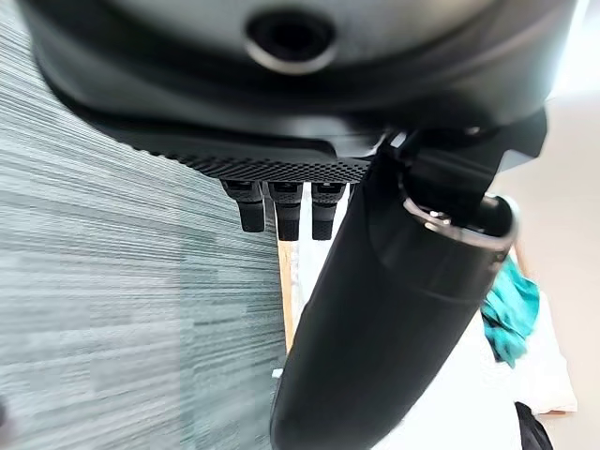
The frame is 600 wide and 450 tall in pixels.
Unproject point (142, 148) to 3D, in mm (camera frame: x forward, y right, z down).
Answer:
(66, -39, -20)

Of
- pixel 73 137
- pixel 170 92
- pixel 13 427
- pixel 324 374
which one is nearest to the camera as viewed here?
pixel 170 92

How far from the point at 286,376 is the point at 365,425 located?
0.088ft

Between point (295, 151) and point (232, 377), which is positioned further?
point (232, 377)

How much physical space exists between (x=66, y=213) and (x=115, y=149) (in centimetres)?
19.4

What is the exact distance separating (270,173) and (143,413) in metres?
0.739

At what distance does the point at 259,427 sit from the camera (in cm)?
84.8

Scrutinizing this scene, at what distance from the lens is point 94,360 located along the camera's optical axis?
0.554m

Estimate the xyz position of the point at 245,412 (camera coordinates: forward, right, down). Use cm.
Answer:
(81.6, -19.6, 50.5)

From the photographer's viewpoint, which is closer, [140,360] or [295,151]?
[295,151]

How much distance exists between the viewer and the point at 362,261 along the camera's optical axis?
0.063 m

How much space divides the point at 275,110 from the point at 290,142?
1.2 cm

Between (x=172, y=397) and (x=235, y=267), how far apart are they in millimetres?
377

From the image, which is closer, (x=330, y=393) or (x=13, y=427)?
(x=330, y=393)

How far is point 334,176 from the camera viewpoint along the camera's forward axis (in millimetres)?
89

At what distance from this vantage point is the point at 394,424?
8.2 cm

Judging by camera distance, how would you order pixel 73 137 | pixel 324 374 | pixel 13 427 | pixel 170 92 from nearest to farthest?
pixel 170 92 → pixel 324 374 → pixel 13 427 → pixel 73 137

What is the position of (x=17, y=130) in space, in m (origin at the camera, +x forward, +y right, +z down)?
(0.532, -0.564, -0.200)

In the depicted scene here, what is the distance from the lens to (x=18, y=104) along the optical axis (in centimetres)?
53.9

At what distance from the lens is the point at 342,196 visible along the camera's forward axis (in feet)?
0.448

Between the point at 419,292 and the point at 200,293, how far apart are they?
2.658 ft

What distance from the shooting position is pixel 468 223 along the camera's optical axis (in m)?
0.060

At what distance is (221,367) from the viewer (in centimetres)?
78.8
